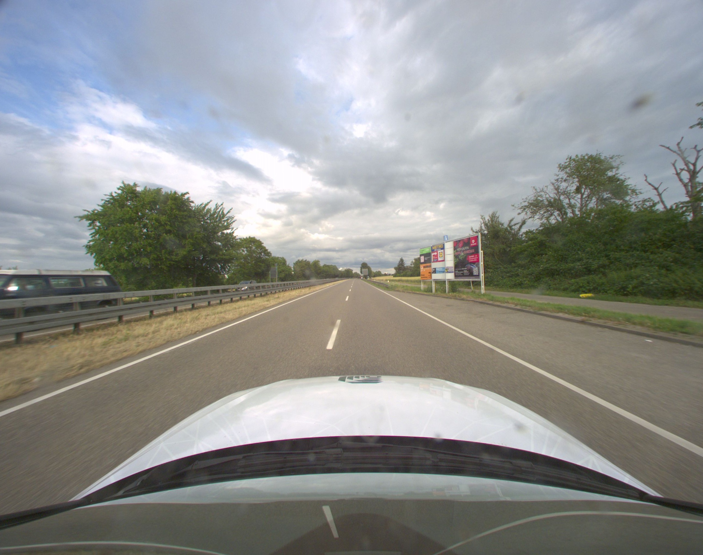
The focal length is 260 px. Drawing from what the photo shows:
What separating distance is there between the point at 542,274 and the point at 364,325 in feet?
57.5

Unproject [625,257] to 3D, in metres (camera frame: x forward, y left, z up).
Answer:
(14.19, -14.49, 0.98)

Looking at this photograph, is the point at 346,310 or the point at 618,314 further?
the point at 346,310

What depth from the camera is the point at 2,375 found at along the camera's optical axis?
4.03m

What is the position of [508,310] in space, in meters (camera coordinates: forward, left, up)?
(10.68, -6.17, -1.41)

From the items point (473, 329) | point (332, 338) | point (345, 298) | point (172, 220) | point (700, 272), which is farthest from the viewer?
point (172, 220)

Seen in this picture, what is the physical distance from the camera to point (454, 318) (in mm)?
9476

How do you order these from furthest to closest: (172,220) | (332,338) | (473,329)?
1. (172,220)
2. (473,329)
3. (332,338)

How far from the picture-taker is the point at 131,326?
8182 mm

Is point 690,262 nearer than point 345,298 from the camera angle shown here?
Yes

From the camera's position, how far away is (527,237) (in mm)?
24499

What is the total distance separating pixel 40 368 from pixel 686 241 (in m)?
22.6

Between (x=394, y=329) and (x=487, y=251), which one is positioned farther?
(x=487, y=251)

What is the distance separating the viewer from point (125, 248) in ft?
73.7

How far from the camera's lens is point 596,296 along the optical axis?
1279 centimetres

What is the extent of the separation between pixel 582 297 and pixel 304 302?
15.1 m

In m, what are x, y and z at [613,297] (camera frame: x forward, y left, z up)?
(11.89, -11.62, -0.97)

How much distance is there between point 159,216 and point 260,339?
81.9 ft

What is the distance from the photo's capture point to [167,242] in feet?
83.2

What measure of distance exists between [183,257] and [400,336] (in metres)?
28.6

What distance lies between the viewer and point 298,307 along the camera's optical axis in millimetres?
13812

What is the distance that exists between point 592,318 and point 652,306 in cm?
460

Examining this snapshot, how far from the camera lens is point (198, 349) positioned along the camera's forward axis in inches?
232
